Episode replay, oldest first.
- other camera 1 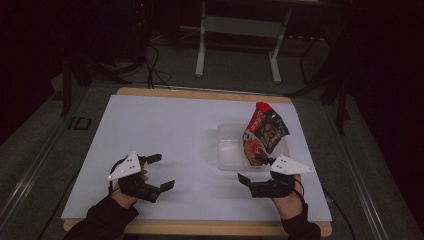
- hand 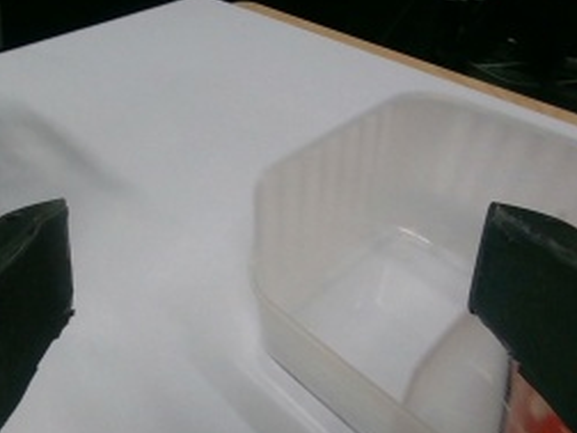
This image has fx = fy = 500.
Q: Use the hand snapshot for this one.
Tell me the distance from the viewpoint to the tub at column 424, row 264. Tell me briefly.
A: It's about 30.7 centimeters away.
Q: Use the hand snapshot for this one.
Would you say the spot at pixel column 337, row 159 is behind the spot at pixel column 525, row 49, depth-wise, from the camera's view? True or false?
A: False.
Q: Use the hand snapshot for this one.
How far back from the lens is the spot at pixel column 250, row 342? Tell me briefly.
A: It's 25.6 centimeters away.
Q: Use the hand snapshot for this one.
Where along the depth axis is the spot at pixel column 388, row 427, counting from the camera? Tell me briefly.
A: Approximately 19.3 centimeters.
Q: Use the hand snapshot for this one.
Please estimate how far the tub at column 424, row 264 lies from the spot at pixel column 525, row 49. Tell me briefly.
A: Just about 216.5 centimeters.
